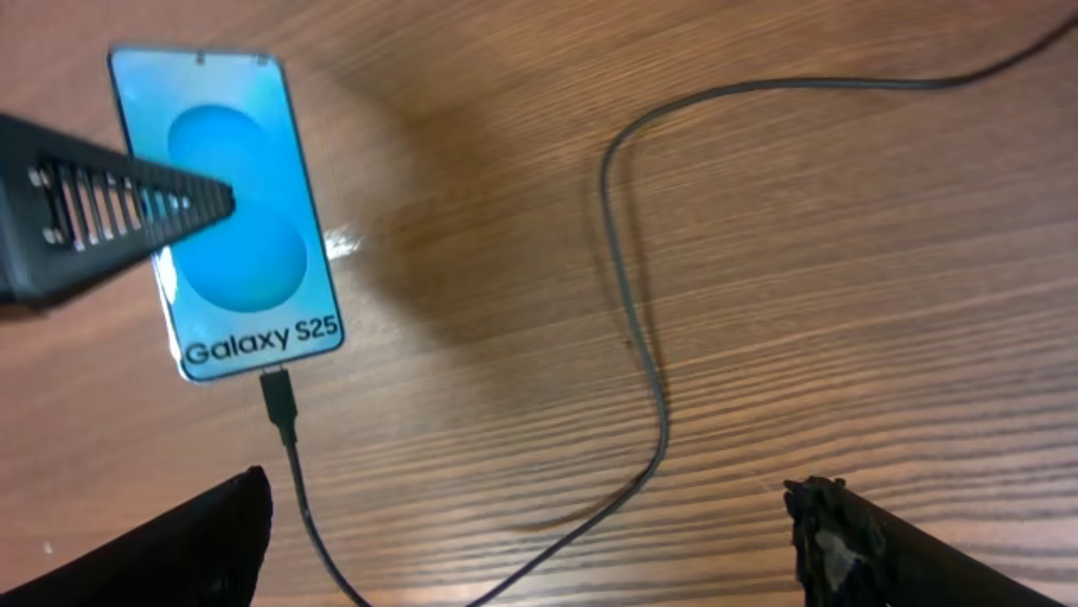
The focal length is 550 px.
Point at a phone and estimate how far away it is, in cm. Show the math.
Pixel: (245, 280)
Edge pixels: (190, 49), (263, 366)
Span in the image = √((263 - 190)² + (366 - 49)²) = 325 px
True span ≈ 14.5 cm
Depth = focal length · true span / span in the image = 550 · 14.5 / 325 = 24.5 cm
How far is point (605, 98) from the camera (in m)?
0.297
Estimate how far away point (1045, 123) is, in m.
0.242
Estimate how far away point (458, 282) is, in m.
0.326
